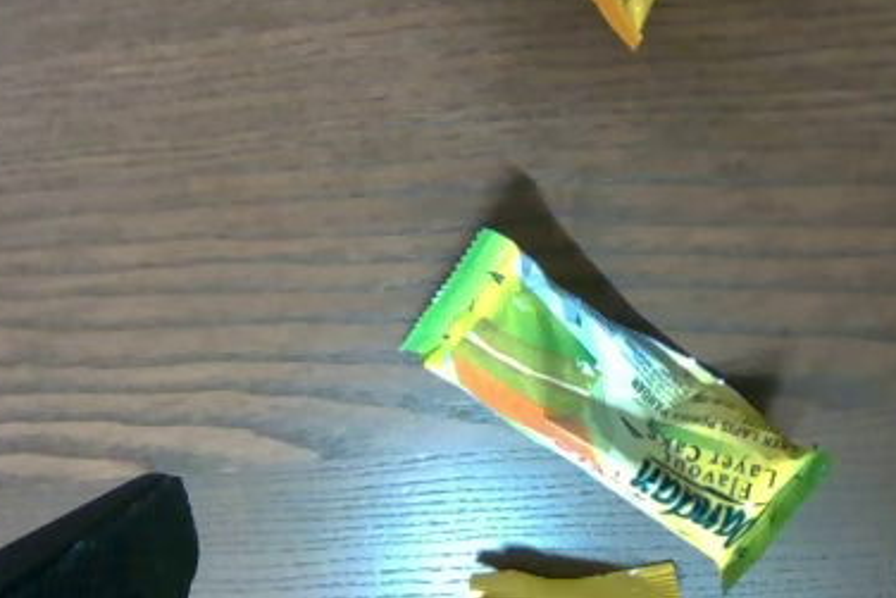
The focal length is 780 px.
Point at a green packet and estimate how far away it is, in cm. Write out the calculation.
Pixel: (618, 401)
Opposite edges: (448, 279), (782, 525)
Apparent size = sqrt((782 - 448)^2 + (525 - 279)^2) = 415 px
True size: about 11.7 cm
Depth = focal length * true size / apparent size = 780 * 11.7 / 415 = 22.0 cm
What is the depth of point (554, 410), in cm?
21.8
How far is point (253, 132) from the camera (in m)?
0.25
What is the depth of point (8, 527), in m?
0.26
